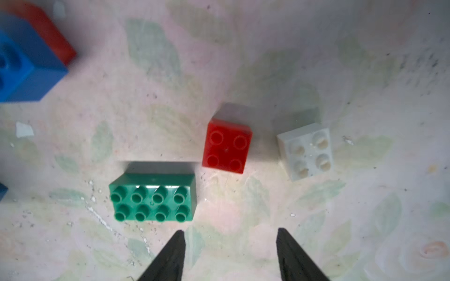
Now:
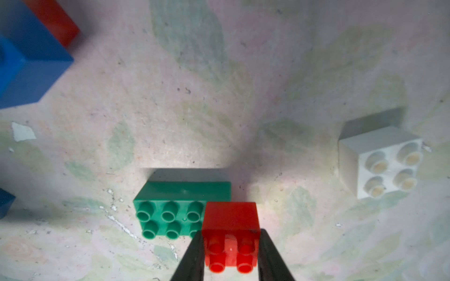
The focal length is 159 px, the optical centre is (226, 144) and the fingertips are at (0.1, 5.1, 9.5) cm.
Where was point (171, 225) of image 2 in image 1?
[140, 209]
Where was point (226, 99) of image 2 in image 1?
[184, 102]
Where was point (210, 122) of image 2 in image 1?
[173, 120]
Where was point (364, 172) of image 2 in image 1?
[290, 156]
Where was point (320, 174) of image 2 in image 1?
[268, 165]
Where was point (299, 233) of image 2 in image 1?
[259, 224]
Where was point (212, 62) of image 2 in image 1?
[172, 75]
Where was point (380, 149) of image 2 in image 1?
[297, 137]
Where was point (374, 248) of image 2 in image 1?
[330, 240]
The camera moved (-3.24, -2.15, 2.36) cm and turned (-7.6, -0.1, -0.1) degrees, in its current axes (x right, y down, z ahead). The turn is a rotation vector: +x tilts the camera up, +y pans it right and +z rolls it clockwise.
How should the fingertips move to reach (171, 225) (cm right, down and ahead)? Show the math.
Match in image 1: (140, 209)
Lens distortion: small
With the camera's turn undone = (140, 209) rotated by (7.6, 0.1, 0.1) degrees = (144, 185)
Shift in y = 185 - 225 = -40 px
Pixels from centre = 185 - 144 = 41 px
Depth = (focal length * move down - pixels from centre * move ahead) / shift = (159 * (-2.15) - 41 * 2.36) / (-40) = (-341.85 - 96.76) / (-40) = -438.61 / (-40) = 11.0 cm
Right of the camera: about -3.9 cm
Down from the camera: about 5.3 cm
Offset = (right, down, depth) - fingertips = (-3.9, 5.3, 11.0) - (0.1, 5.1, 9.5) = (-4.0, 0.2, 1.5) cm
Between the fingers? maybe
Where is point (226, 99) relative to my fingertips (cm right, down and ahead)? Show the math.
Match in image 1: (184, 102)
Lens distortion: small
With the camera's turn undone = (184, 102) rotated by (7.6, 0.1, 0.1) degrees = (182, 78)
Shift in x = 182 - 226 = -44 px
Pixels from centre = 182 - 226 = -44 px
Depth = (focal length * move right - pixels from centre * move ahead) / shift = (159 * (-3.24) - (-44) * 2.36) / (-44) = (-515.16 - (-103.84)) / (-44) = -411.32 / (-44) = 9.3 cm
Right of the camera = (x - centre x) * depth / focal length = (226 - 226) * 9.3 / 159 = 0.0 cm
Down from the camera = (y - centre y) * depth / focal length = (99 - 144) * 9.3 / 159 = -2.6 cm
Offset = (right, down, depth) - fingertips = (0.0, -2.6, 9.3) - (0.1, 5.1, 9.5) = (-0.1, -7.7, -0.2) cm
Between the fingers? no
